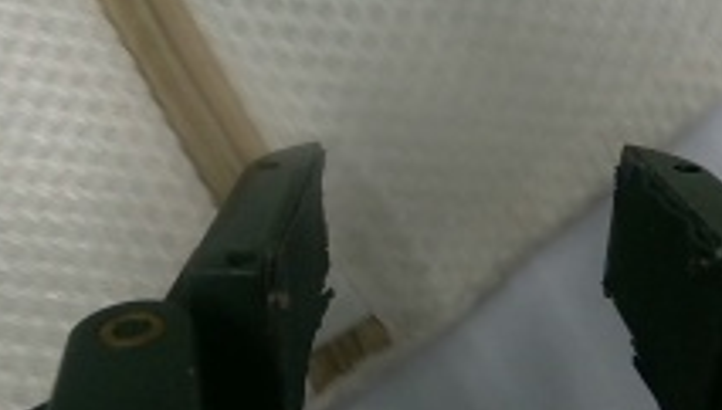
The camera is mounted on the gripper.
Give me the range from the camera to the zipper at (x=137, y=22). 0.130 metres
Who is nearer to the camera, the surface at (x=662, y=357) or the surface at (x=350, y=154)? The surface at (x=662, y=357)
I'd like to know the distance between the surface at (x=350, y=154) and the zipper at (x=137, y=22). 0.044 metres
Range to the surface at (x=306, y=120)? 0.130 metres
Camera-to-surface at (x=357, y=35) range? 0.131 metres
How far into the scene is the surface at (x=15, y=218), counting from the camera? 0.127 metres
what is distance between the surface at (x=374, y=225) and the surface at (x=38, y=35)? 0.067 metres
